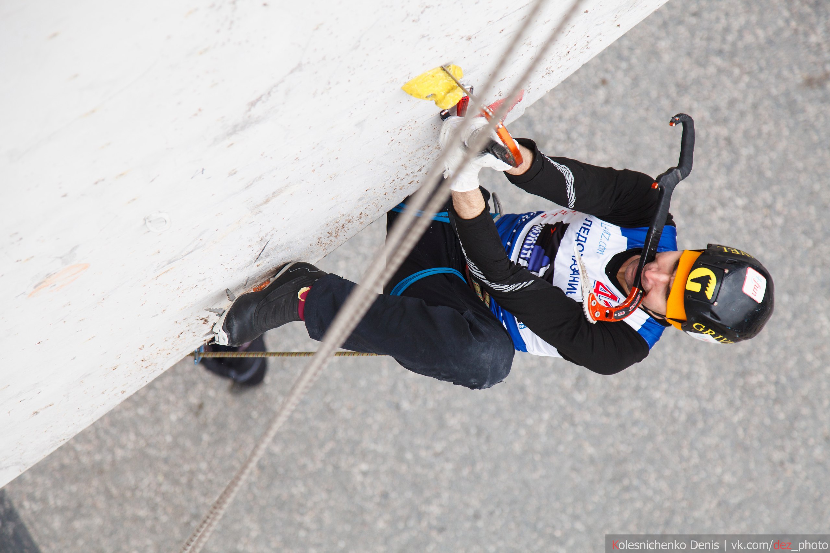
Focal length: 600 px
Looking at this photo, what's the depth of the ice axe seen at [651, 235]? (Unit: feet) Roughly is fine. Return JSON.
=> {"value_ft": 5}
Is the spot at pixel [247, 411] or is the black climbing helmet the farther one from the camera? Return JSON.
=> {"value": "spot at pixel [247, 411]"}
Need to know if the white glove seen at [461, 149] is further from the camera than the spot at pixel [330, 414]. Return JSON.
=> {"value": false}
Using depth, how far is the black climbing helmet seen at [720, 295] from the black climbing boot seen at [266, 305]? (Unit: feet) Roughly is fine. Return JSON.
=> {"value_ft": 3}
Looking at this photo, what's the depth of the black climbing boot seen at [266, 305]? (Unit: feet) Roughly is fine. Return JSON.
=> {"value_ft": 5}
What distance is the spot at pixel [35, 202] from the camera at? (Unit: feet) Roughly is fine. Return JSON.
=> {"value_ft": 3}
